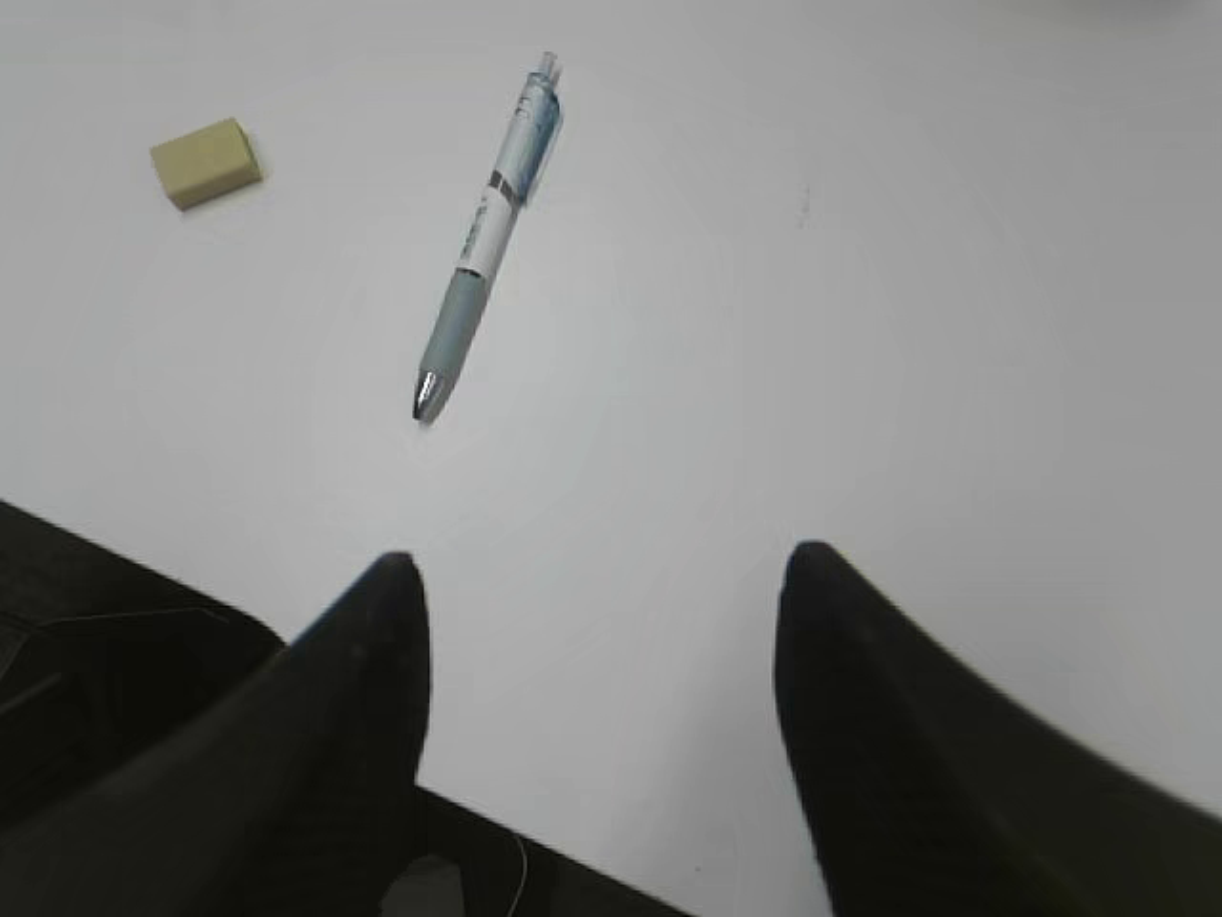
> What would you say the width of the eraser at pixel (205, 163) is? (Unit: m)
Best guess: 0.023 meters.
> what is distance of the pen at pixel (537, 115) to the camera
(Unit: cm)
About 34.0 centimeters from the camera.
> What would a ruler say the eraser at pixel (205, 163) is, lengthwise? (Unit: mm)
Maybe 33 millimeters.
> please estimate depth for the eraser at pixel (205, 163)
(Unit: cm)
Depth: 33.2 centimeters.
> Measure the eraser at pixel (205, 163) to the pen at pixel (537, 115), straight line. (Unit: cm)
Close to 11.8 centimeters.
